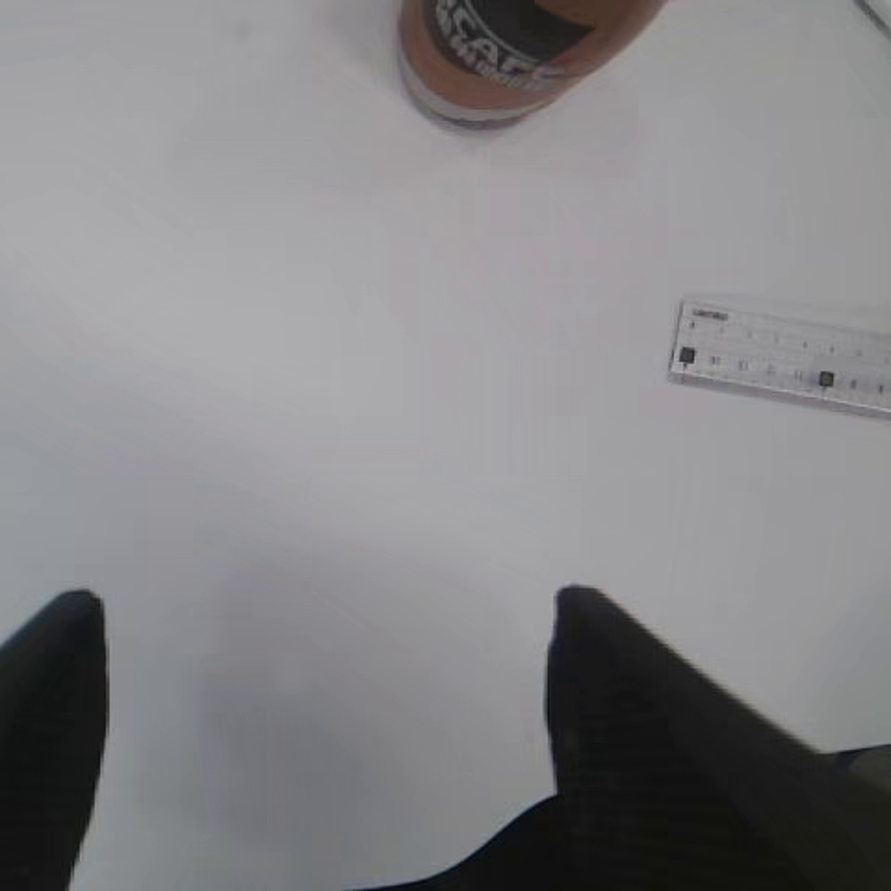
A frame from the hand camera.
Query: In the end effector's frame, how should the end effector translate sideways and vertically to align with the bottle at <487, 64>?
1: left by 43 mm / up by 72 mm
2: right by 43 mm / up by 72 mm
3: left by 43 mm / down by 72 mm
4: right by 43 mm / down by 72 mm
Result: 2
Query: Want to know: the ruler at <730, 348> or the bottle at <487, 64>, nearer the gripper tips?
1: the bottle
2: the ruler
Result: 1
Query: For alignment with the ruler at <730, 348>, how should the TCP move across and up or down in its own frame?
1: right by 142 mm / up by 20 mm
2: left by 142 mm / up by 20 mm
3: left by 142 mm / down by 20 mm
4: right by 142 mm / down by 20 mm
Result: 4
